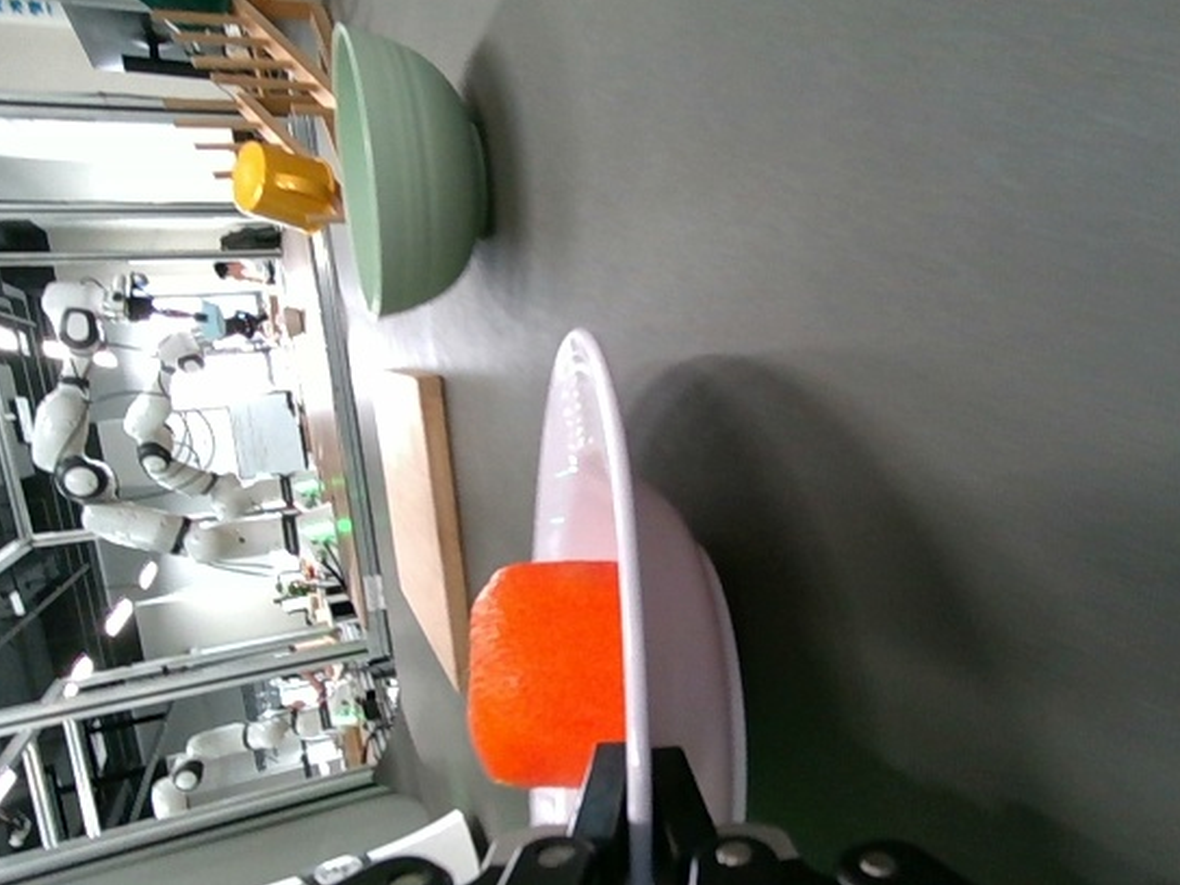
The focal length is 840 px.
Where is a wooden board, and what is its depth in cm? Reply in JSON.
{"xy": [411, 406], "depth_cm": 62.2}
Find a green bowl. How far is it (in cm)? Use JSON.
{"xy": [406, 135], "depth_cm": 35.1}
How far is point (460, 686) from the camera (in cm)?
61.3
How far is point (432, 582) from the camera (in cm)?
65.0
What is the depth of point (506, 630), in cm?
20.5
